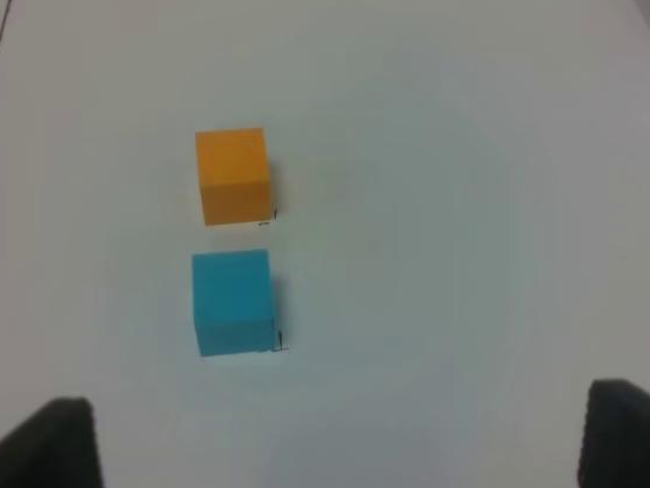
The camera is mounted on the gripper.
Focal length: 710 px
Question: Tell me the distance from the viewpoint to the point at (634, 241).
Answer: 43.2 centimetres.

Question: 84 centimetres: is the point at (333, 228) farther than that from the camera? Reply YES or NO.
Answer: NO.

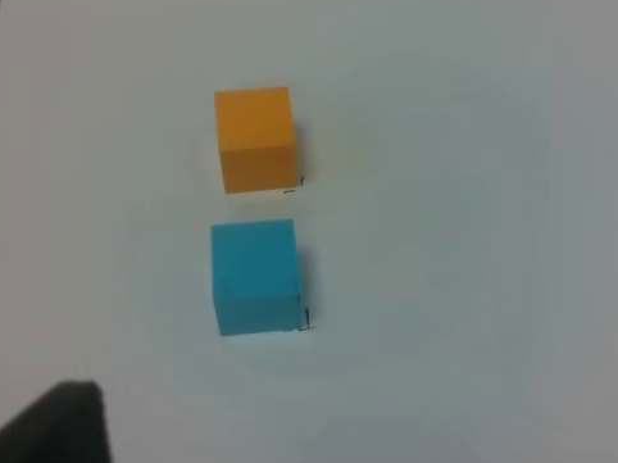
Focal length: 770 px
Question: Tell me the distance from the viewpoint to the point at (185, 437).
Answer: 35.4 centimetres.

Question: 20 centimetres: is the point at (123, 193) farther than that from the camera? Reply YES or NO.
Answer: YES.

